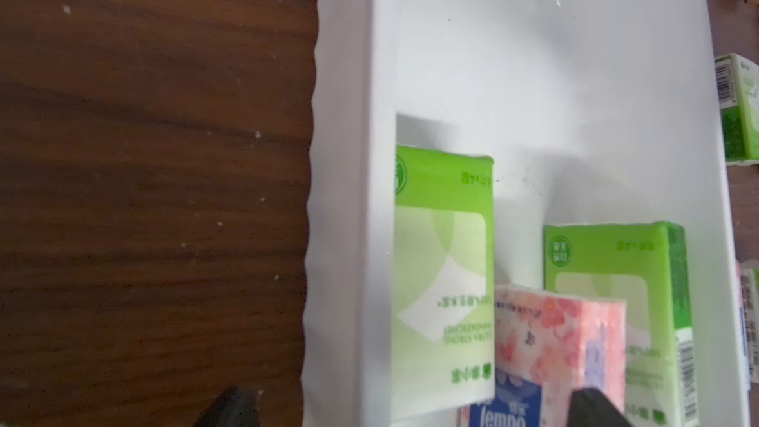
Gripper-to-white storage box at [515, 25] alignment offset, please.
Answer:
right: 4.5 cm, up: 4.4 cm
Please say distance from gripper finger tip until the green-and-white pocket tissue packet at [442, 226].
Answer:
4.8 cm
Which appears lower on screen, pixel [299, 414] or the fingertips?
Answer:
pixel [299, 414]
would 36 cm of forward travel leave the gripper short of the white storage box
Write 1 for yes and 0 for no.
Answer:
0
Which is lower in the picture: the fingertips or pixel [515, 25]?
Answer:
the fingertips
